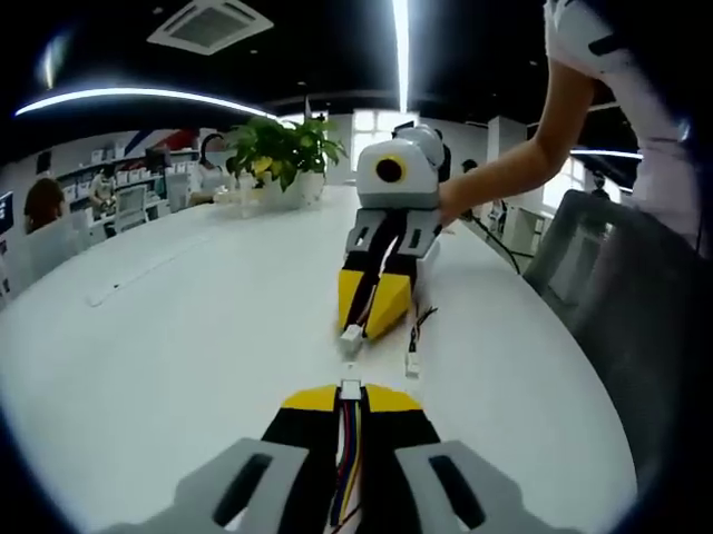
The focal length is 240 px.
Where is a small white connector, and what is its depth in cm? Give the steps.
Pixel: (350, 339)
Opposite edges: (343, 353), (359, 327)
Size in the image = √((359 - 343)² + (353 - 327)²) = 31 px
Actual size ≈ 2.0 cm
Distance = focal length · actual size / size in the image = 240 · 2.0 / 31 = 15.5 cm
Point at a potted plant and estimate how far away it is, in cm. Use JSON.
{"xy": [281, 152], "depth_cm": 58.2}
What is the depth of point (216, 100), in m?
3.26
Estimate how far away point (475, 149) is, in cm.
457.9
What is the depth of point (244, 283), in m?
0.25
